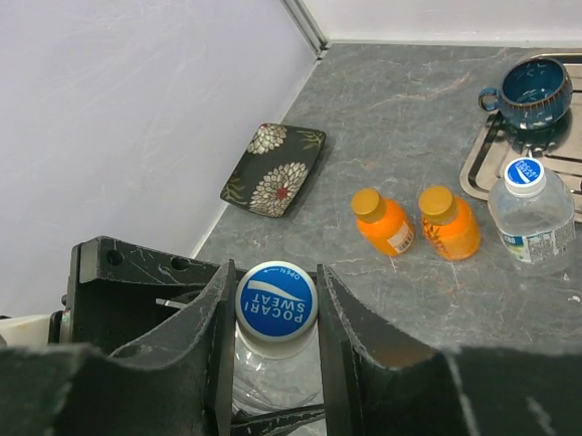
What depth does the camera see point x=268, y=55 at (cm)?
86.7
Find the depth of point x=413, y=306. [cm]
53.0
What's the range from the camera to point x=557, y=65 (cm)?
50.4
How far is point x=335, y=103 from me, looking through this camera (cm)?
79.1
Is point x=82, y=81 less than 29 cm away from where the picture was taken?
No
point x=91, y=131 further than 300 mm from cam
Yes
